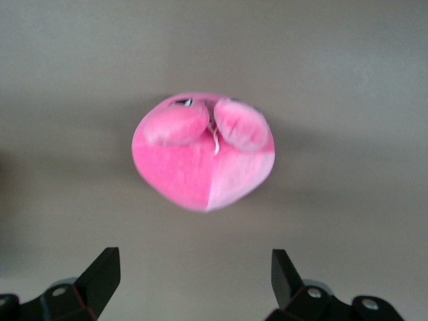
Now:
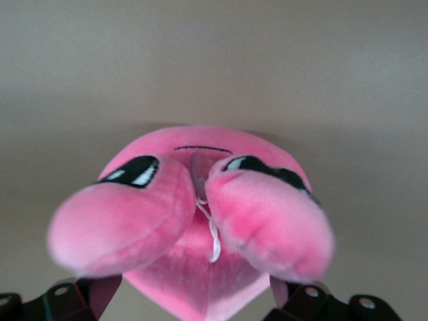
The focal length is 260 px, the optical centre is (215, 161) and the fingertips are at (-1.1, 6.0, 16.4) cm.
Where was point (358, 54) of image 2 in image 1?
[306, 51]
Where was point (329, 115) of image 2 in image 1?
[287, 92]
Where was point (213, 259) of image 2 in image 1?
[215, 151]
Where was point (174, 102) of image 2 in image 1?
[183, 80]
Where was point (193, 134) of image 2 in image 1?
[202, 94]
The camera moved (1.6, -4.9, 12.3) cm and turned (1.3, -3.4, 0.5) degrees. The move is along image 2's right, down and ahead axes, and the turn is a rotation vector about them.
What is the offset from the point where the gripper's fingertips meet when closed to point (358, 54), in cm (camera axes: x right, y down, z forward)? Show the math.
Same point in image 1: (306, 51)
Lens distortion: small
Without the rotation = (306, 51) rotated by (-1.3, 3.4, -0.5) degrees = (322, 55)
Shift in x = 322 - 358 = -36 px
Pixels from centre = 322 - 215 = 107 px
Depth = (focal length * move right - pixels from centre * move ahead) / shift = (260 * 1.6 - 107 * 12.3) / (-36) = (416 - 1316.1) / (-36) = -900.1 / (-36) = 25.0 cm
Right of the camera ≈ 13.9 cm
Down from the camera ≈ -10.5 cm
From the fingertips = (right, down, depth) - fingertips = (13.9, -10.5, 25.0) - (-1.1, 6.0, 16.4) = (15.0, -16.5, 8.6) cm
If I closed now, would that point be between the fingertips? no
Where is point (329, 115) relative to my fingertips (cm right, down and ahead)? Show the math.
Same point in image 1: (287, 92)
Lens distortion: small
Without the rotation = (287, 92) rotated by (-1.3, 3.4, -0.5) degrees = (303, 96)
Shift in x = 303 - 329 = -26 px
Pixels from centre = 303 - 215 = 88 px
Depth = (focal length * move right - pixels from centre * move ahead) / shift = (260 * 1.6 - 88 * 12.3) / (-26) = (416 - 1082.4) / (-26) = -666.4 / (-26) = 25.6 cm
Right of the camera = (x - centre x) * depth / focal length = (329 - 215) * 25.6 / 260 = 11.2 cm
Down from the camera = (y - centre y) * depth / focal length = (115 - 161) * 25.6 / 260 = -4.5 cm
From the fingertips = (right, down, depth) - fingertips = (11.2, -4.5, 25.6) - (-1.1, 6.0, 16.4) = (12.3, -10.5, 9.2) cm
If I closed now, would that point be between the fingertips? no
